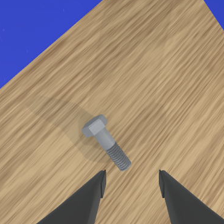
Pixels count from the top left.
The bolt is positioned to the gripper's left.
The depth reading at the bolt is 20 cm.
